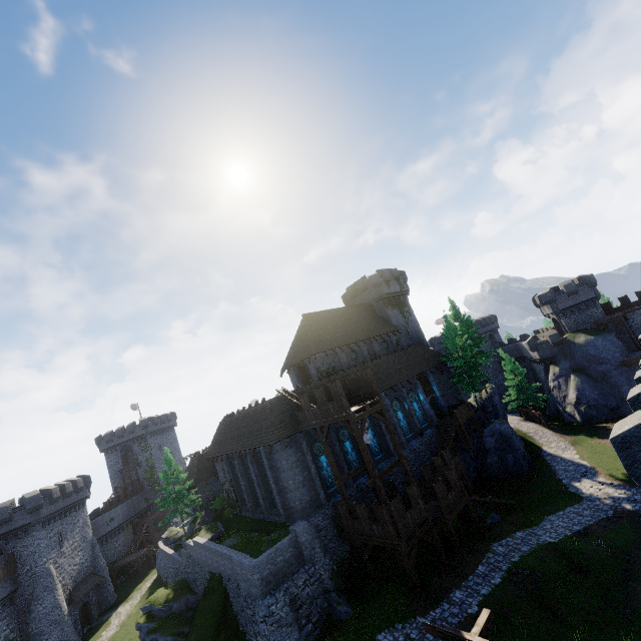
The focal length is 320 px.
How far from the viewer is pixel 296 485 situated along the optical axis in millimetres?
24250

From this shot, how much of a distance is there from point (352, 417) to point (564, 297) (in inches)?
1710

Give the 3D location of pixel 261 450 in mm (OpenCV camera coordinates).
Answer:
(-4693, 10389, 25672)

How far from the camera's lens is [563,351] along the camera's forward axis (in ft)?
150

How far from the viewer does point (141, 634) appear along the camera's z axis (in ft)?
95.1

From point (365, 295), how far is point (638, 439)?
37191 millimetres

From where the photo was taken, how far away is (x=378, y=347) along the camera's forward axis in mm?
39906

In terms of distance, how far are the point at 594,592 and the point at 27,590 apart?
171 ft

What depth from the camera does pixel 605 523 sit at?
22.9 metres

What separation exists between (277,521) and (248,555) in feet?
14.0

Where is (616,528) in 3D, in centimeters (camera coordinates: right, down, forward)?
(2032, 1427, 2200)

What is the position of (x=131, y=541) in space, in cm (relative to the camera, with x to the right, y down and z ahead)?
(-3179, 3719, 5397)

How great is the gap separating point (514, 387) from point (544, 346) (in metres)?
7.66

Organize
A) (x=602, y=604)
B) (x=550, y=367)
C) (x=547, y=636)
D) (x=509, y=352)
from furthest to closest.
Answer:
(x=509, y=352) > (x=550, y=367) > (x=602, y=604) > (x=547, y=636)

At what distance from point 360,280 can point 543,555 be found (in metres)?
33.8

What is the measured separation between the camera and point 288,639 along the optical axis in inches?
715

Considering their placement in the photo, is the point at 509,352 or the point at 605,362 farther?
the point at 509,352

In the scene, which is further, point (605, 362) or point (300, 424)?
point (605, 362)

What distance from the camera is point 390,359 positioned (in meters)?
37.9

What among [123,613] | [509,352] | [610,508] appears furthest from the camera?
[509,352]

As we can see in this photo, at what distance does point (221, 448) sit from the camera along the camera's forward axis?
107ft

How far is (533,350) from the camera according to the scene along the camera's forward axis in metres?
49.4

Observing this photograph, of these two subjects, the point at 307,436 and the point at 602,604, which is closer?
the point at 602,604
